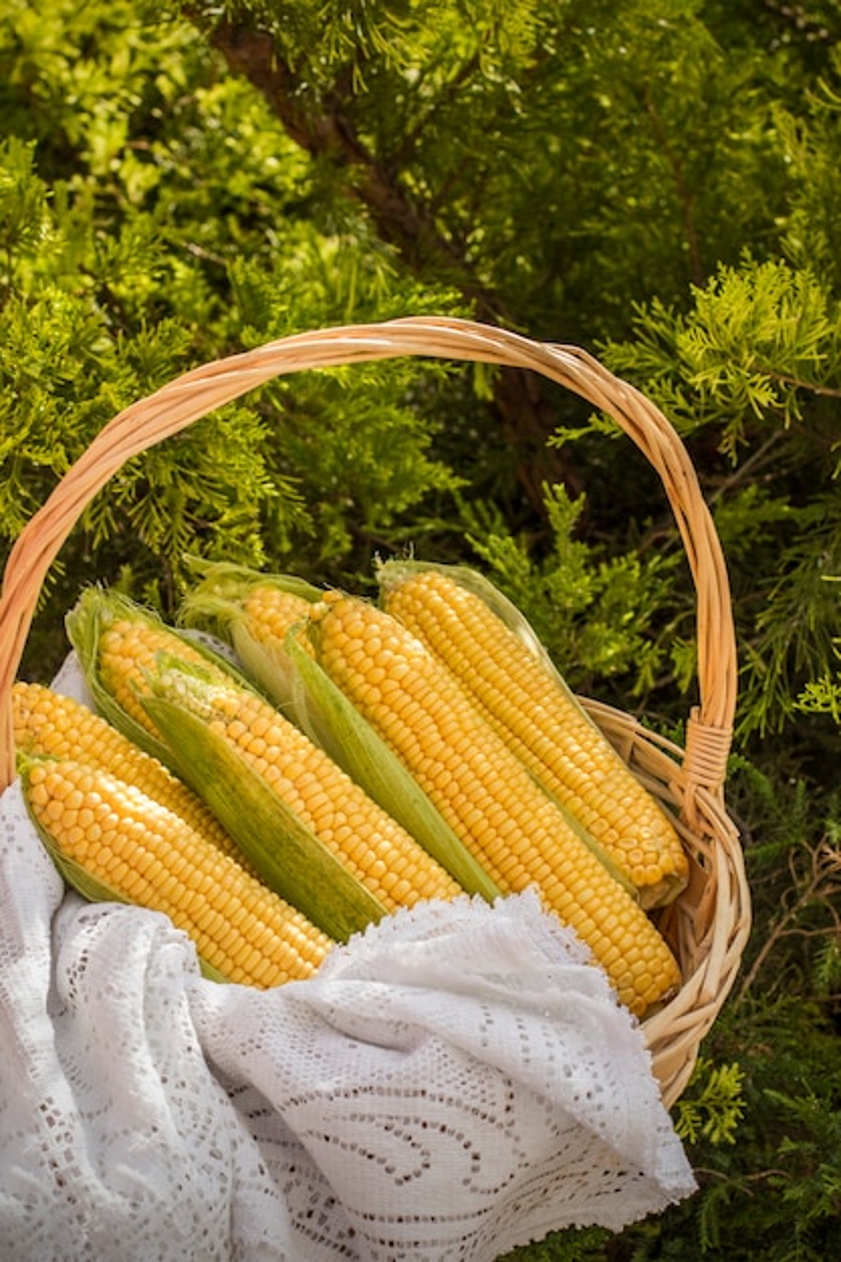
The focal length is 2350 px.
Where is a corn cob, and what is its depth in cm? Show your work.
Position in the image: (489, 791)
Opposite edges: (323, 601), (666, 992)
Span in the image = √((666 − 323)² + (992 − 601)²) = 520 px
Physical span ≈ 21.0 cm
Distance = focal length × physical span / span in the image = 2350 × 21.0 / 520 = 94.9 cm
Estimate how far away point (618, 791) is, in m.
0.964
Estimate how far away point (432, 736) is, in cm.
95.7
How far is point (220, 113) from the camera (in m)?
1.301
